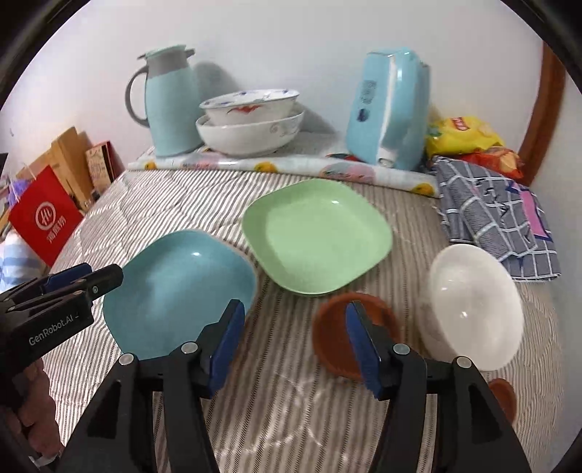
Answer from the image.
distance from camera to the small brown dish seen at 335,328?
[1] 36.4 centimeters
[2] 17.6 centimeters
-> [2] 17.6 centimeters
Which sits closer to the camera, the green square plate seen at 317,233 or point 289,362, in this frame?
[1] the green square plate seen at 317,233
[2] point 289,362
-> [2] point 289,362
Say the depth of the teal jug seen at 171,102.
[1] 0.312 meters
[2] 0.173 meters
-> [1] 0.312 meters
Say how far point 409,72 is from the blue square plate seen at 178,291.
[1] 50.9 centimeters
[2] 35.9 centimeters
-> [2] 35.9 centimeters
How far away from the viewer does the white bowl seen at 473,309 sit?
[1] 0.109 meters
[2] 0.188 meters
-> [2] 0.188 meters
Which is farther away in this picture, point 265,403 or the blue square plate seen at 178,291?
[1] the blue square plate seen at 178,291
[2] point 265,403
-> [1] the blue square plate seen at 178,291
